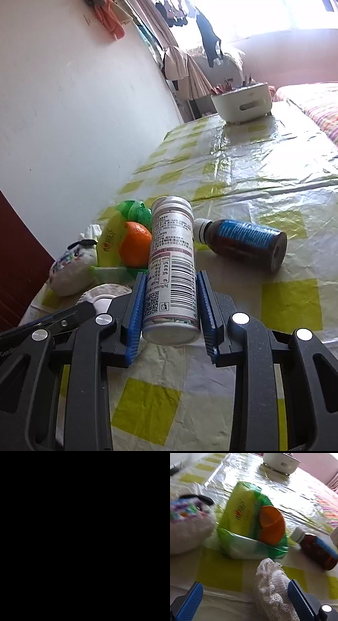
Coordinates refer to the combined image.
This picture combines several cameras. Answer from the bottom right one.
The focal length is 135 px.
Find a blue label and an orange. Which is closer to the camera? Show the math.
Blue label: pixel (327, 546), depth ~ 22.4 cm
Orange: pixel (272, 525), depth ~ 17.4 cm
Depths: 17.4 < 22.4
Closer: orange
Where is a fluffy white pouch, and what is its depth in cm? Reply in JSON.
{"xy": [180, 527], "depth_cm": 13.0}
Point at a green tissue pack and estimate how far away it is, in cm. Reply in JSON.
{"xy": [243, 523], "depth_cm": 18.3}
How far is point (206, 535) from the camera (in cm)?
15.8
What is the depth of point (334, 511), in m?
0.58
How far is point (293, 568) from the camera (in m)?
0.21
